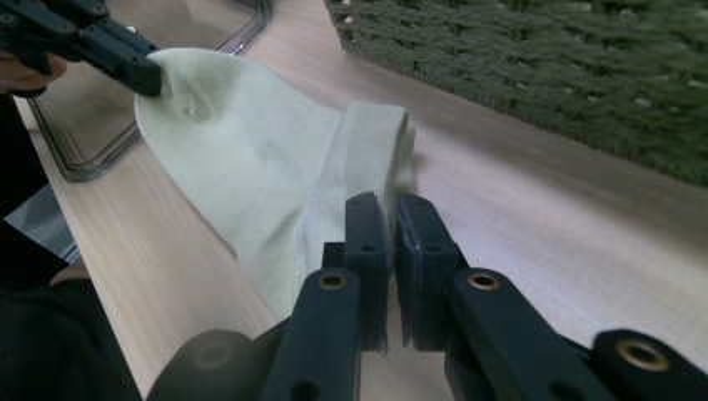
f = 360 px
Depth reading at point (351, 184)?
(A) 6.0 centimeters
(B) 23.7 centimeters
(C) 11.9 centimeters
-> C
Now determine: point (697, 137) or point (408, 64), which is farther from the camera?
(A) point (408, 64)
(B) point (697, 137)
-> A
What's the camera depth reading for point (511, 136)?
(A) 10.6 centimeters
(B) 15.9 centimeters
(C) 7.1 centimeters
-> B
